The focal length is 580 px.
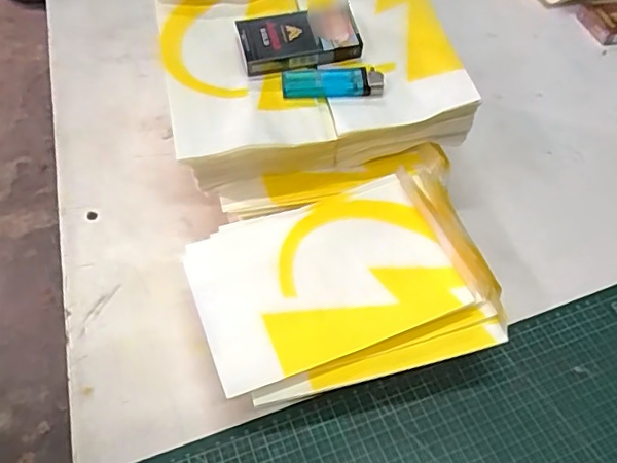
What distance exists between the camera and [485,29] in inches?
28.95

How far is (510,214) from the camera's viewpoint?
0.532 metres

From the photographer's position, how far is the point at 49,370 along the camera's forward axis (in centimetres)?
113.7

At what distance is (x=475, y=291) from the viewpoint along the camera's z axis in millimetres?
394

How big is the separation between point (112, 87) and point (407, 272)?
40.7 centimetres

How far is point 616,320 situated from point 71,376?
0.418m

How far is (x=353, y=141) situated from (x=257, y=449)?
0.240 meters

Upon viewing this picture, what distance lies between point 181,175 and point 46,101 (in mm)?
1261

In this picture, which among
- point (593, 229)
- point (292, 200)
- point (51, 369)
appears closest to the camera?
point (292, 200)

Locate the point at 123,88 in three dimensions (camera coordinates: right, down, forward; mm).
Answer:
(-198, -153, 628)

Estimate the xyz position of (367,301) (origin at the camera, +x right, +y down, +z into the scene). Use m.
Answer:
(0.040, 0.048, 0.394)

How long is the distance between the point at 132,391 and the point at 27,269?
1.015 m

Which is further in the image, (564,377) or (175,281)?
(175,281)

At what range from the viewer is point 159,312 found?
0.451 m

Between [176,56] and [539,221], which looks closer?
[176,56]

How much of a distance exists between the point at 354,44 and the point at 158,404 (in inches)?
12.53

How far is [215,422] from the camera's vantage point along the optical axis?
0.393 meters

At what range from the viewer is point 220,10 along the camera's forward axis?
19.98 inches

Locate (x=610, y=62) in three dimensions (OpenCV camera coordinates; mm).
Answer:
(370, -207, 704)

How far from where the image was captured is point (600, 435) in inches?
15.66

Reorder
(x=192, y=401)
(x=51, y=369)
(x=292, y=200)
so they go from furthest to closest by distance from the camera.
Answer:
(x=51, y=369)
(x=292, y=200)
(x=192, y=401)

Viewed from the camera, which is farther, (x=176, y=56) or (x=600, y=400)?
(x=176, y=56)

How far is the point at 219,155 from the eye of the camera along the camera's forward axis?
17.12 inches
